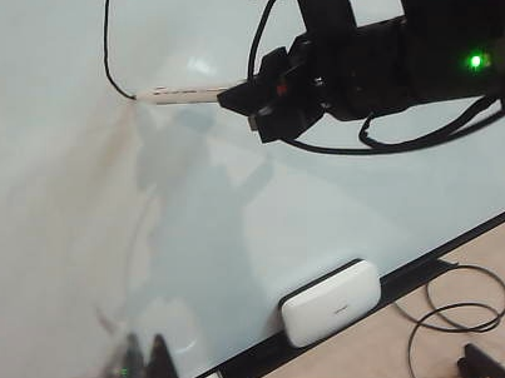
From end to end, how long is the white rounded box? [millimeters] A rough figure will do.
133 mm
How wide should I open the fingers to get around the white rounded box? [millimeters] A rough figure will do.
65 mm
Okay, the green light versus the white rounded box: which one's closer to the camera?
the green light
